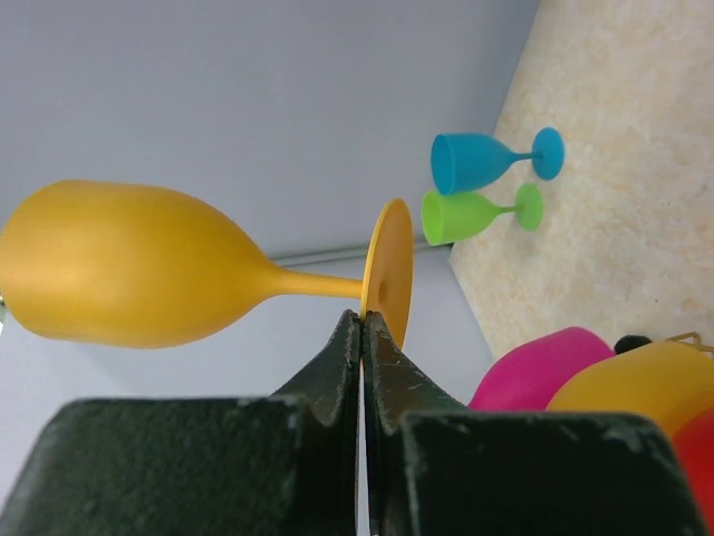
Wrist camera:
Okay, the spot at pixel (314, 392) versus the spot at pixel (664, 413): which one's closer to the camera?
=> spot at pixel (314, 392)
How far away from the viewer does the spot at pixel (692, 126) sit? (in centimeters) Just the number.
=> 41.9
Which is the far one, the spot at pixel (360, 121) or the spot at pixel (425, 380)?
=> spot at pixel (360, 121)
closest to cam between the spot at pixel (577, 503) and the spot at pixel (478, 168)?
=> spot at pixel (577, 503)
